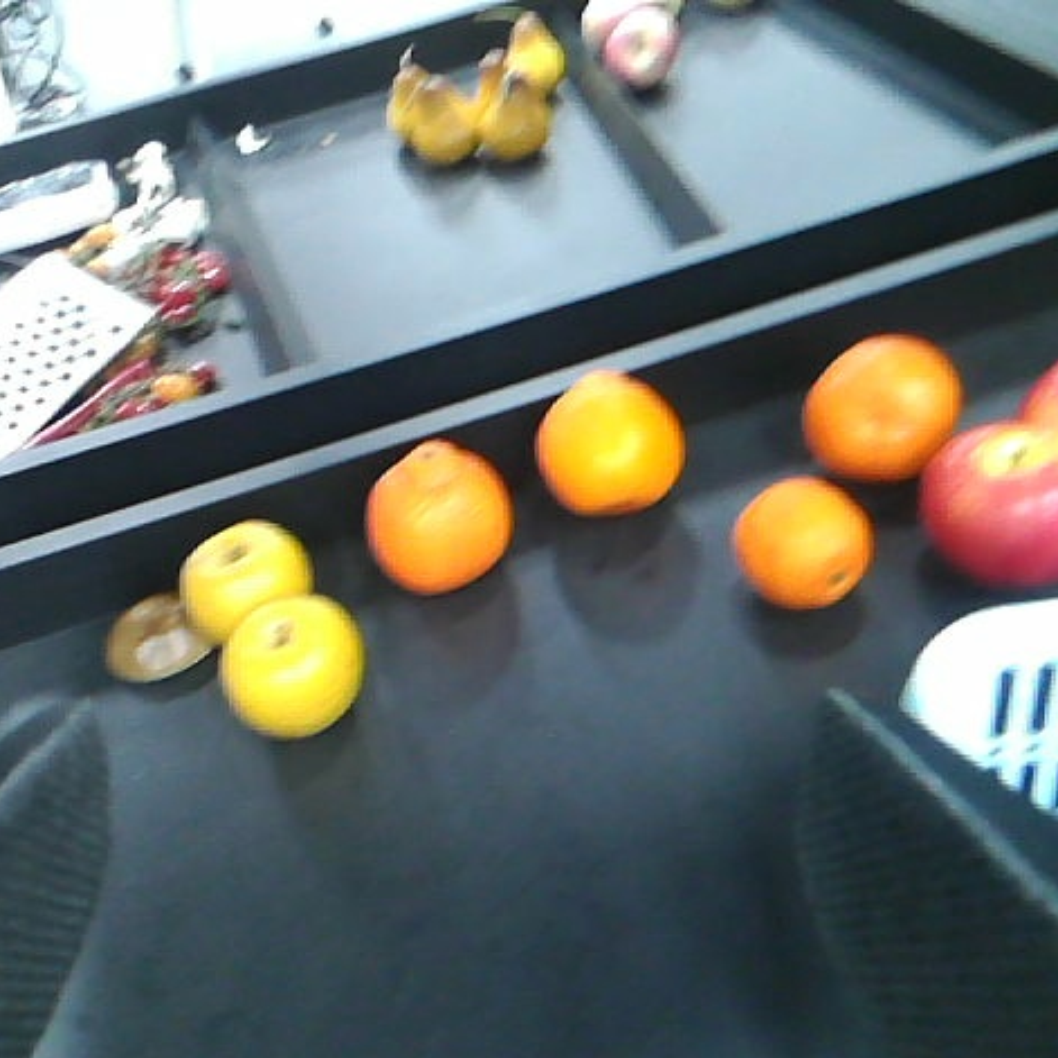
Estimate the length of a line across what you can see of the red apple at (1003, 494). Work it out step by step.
Physical size ≈ 9.8 cm
Opposite edges: (966, 432), (1056, 583)
Apparent size = √((1056 − 966)² + (583 − 432)²) = 176 px
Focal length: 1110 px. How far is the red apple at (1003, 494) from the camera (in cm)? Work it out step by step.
Depth = focal length × physical size / apparent size = 1110 × 9.8 / 176 = 61.8 cm
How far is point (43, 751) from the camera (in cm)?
11.0
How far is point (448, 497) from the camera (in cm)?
71.1
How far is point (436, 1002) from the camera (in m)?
0.545
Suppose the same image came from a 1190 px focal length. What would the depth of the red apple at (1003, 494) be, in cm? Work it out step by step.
Depth = focal length × physical size / apparent size = 1190 × 9.8 / 176 = 66.3 cm
